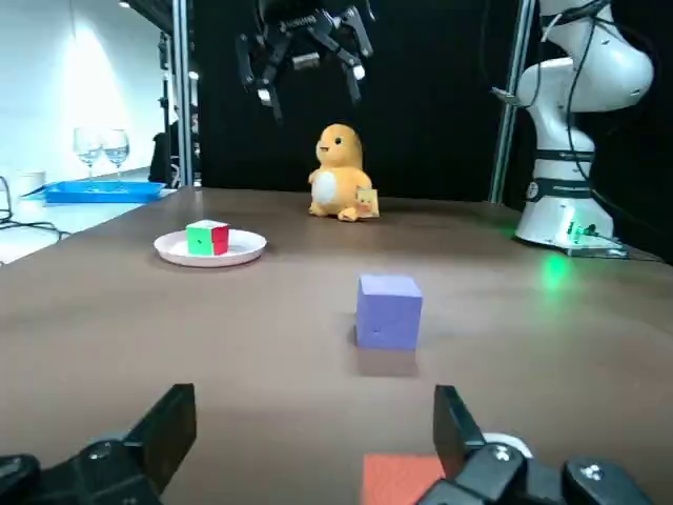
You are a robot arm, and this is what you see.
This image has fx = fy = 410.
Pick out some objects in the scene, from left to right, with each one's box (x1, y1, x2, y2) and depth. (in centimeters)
- blue plastic tray: [44, 181, 164, 203], 113.6 cm
- wine glass: [74, 127, 103, 181], 123.6 cm
- wine glass: [103, 129, 129, 181], 127.8 cm
- white plate: [154, 229, 267, 268], 72.6 cm
- red and green cube: [186, 220, 229, 256], 65.5 cm
- yellow plush toy: [309, 124, 372, 222], 101.9 cm
- purple cube: [356, 275, 423, 350], 40.7 cm
- orange block: [362, 454, 445, 505], 18.1 cm

